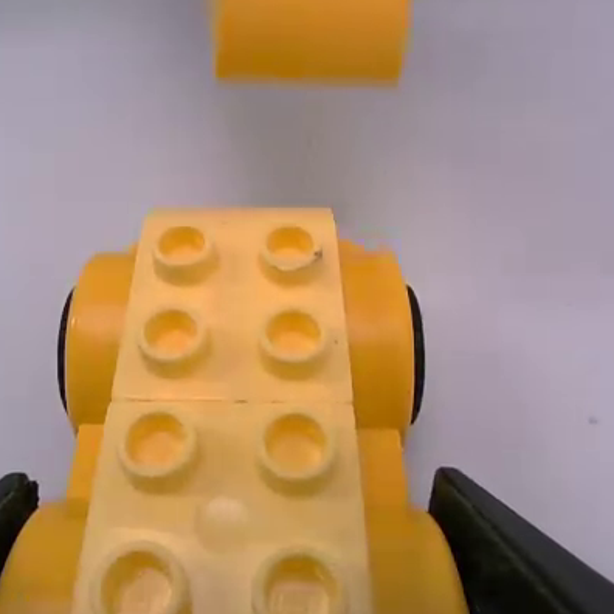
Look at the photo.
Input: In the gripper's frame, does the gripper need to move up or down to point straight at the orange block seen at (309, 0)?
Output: It's up in the gripper's frame.
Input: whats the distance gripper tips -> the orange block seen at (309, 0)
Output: Something like 8.1 cm.
